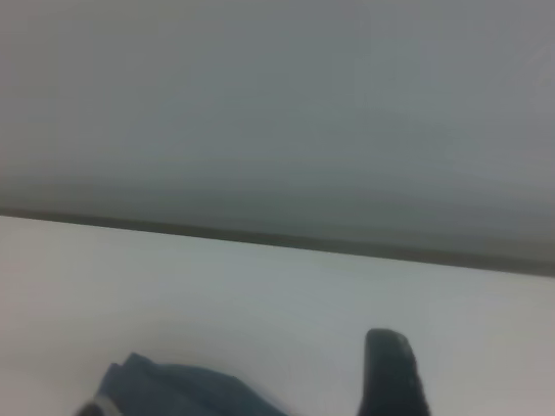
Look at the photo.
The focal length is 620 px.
Please tell me the depth of the pants near (x=196, y=405) as seen from the camera.
a) 66.2 centimeters
b) 126.8 centimeters

a) 66.2 centimeters

Estimate the distance between the camera and point (x=468, y=412).
a) 21.5 centimeters
b) 36.0 centimeters
c) 60.2 centimeters
d) 100.7 centimeters

c) 60.2 centimeters

Could you check which is nearer to the camera, point (x=548, y=58) or point (x=299, y=386)?
a) point (x=548, y=58)
b) point (x=299, y=386)

a) point (x=548, y=58)

Which is farther away in this picture, point (x=365, y=130) or point (x=15, y=358)?
a) point (x=365, y=130)
b) point (x=15, y=358)

b) point (x=15, y=358)

